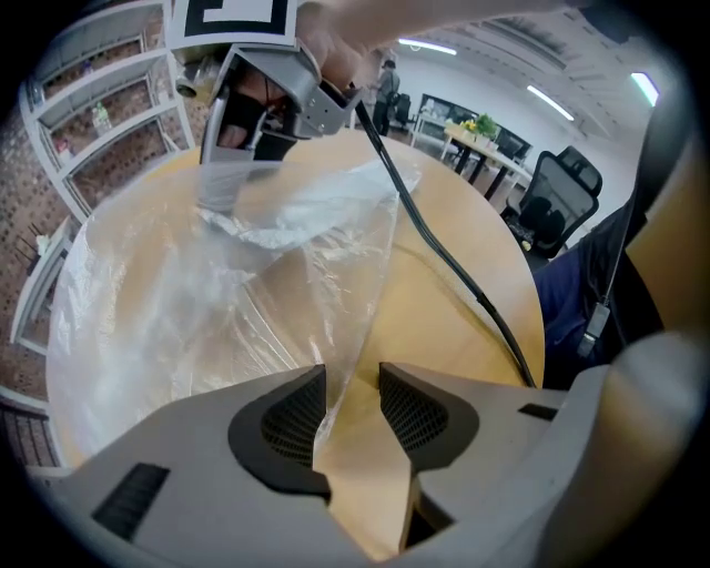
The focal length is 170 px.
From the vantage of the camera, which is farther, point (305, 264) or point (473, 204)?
point (473, 204)

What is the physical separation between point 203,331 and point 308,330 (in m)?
0.086

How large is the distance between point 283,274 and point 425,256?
14.6cm

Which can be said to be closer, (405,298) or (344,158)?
(405,298)

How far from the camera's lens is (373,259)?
162mm

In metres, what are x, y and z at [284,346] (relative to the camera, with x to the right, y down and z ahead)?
(-0.052, 0.049, 0.117)

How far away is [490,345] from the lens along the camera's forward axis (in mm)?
131

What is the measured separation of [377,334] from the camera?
0.128 meters

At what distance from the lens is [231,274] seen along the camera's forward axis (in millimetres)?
126

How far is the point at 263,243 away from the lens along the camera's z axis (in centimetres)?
13.1

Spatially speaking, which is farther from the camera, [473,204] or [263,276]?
[473,204]

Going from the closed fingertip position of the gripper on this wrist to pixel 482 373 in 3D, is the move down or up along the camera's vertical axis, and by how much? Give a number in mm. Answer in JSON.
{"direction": "down", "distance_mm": 29}

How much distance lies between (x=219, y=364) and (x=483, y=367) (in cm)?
21.7

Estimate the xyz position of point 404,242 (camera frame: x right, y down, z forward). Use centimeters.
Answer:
(5.8, -4.4, 18.2)

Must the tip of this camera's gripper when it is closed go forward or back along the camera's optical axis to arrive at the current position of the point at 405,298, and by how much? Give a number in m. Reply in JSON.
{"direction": "forward", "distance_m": 0.037}

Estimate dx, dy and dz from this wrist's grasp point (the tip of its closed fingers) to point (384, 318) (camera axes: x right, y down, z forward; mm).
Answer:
(18, -22, 26)

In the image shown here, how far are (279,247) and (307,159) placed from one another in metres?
0.245

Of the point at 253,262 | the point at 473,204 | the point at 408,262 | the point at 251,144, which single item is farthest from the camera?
the point at 473,204

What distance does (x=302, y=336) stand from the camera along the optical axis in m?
0.116

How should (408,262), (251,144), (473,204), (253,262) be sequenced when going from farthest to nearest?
(473,204) → (408,262) → (253,262) → (251,144)

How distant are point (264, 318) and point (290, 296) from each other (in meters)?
0.028

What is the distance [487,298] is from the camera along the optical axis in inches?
6.03

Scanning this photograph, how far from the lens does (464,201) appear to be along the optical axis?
0.259 metres

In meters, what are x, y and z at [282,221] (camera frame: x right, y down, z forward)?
(-0.064, -0.055, 0.141)

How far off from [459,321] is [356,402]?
11.6 centimetres

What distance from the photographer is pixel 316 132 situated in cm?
11.4

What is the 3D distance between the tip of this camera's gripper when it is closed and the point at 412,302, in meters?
0.067
